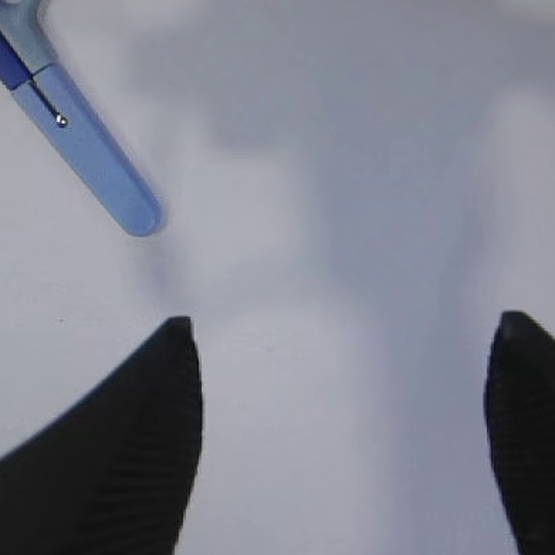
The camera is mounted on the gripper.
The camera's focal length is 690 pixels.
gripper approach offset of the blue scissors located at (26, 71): 14.7 cm
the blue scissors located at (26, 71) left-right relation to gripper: Left
